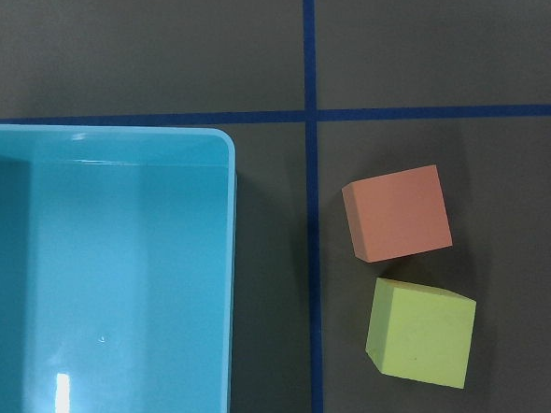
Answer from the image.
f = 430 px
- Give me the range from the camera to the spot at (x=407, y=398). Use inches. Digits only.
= 14.7
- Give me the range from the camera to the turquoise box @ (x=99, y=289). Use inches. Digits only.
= 14.8
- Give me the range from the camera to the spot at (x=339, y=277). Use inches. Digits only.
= 14.9
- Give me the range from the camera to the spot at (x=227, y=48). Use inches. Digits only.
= 15.2
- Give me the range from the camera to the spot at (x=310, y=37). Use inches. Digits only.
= 15.1
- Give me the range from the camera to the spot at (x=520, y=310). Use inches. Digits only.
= 14.7
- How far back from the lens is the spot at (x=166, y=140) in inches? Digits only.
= 11.3
